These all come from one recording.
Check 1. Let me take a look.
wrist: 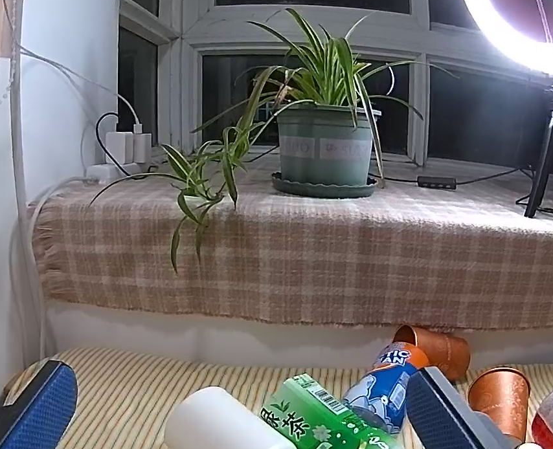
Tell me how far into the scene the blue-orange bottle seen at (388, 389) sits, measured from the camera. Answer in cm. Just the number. 32.4
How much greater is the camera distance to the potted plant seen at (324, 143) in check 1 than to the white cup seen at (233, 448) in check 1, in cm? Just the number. 24.4
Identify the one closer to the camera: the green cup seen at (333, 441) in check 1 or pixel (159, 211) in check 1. green cup seen at (333, 441) in check 1
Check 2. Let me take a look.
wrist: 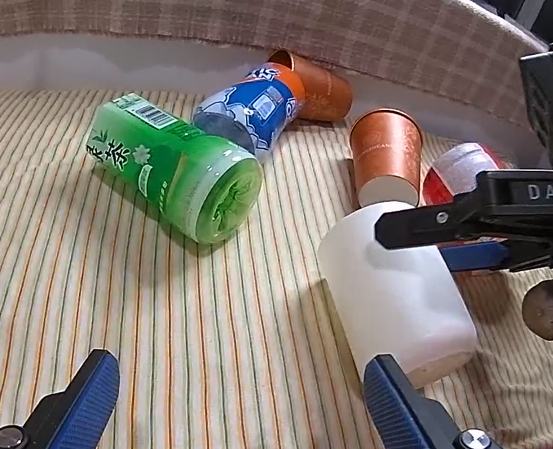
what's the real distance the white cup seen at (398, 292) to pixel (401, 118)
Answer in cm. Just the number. 20.5
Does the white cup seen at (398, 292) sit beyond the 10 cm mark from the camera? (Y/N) Y
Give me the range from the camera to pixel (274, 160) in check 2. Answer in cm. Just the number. 35.2
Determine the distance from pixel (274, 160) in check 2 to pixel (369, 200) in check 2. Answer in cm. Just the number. 9.1
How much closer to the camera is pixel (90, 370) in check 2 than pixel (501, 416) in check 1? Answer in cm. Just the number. 19.6
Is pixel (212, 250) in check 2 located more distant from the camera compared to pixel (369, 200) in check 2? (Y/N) N
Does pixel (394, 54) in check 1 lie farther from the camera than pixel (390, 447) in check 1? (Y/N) Y
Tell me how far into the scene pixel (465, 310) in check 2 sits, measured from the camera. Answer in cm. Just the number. 19.1
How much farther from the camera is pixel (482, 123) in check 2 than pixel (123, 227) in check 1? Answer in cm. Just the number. 8.1
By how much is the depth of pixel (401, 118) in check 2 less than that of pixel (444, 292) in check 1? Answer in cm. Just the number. 8.8
